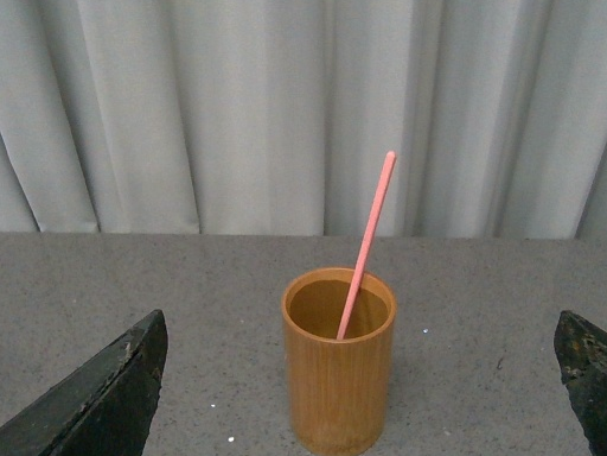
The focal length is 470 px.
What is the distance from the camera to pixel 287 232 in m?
0.649

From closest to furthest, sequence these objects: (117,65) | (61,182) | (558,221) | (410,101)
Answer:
1. (117,65)
2. (410,101)
3. (61,182)
4. (558,221)

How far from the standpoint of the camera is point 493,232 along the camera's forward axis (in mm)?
693

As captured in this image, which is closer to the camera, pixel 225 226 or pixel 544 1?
pixel 544 1

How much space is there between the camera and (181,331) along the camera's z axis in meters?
0.498

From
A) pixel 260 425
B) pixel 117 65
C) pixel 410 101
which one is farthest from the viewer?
pixel 410 101

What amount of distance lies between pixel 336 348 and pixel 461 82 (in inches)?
16.26

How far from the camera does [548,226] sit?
26.15 inches

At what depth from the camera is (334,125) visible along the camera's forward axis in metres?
0.604

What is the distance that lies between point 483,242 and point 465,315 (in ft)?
0.520

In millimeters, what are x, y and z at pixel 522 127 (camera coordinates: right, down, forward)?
(294, -135, 623)

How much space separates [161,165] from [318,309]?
1.050ft

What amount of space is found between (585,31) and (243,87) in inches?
16.03

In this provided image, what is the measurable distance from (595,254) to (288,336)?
481 millimetres

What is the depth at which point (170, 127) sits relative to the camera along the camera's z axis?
57.1 centimetres

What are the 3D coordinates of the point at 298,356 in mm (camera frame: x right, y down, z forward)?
(-4, 90, 333)

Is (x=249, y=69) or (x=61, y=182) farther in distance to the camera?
(x=61, y=182)

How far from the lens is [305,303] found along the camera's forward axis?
0.368m

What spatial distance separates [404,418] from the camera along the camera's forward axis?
1.330 feet

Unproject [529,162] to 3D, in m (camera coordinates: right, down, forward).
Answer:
(0.314, -0.091, 0.644)

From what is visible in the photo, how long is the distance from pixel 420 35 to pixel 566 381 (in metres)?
0.495

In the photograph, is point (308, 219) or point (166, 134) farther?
point (308, 219)

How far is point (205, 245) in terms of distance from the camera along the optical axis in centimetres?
63.0
